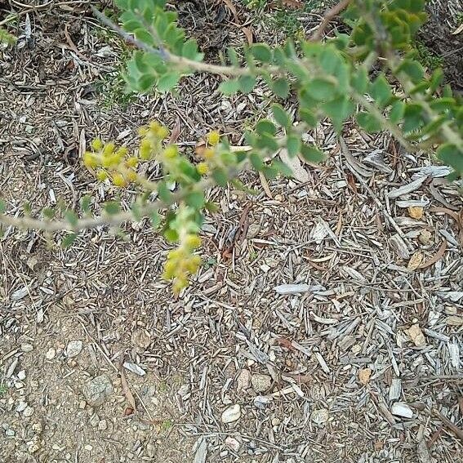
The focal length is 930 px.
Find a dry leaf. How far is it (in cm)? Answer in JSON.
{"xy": [127, 392], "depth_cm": 131.3}
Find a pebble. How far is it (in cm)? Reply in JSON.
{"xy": [97, 390], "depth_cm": 131.8}
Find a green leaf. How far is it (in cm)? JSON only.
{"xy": [380, 91], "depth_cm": 77.3}
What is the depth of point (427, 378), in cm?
124.2
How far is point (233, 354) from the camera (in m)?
1.301
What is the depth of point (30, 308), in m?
1.364
